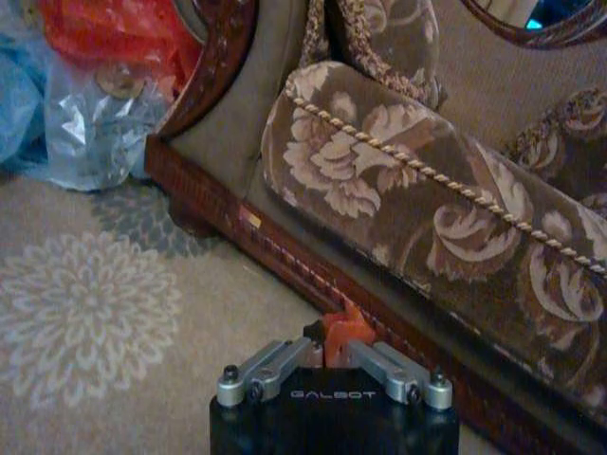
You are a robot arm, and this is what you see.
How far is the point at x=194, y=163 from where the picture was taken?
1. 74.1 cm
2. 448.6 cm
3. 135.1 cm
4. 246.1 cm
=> 1
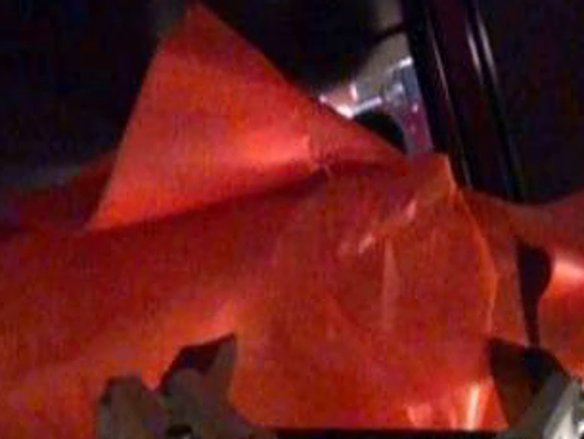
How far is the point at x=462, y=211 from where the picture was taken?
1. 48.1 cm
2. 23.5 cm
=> 2
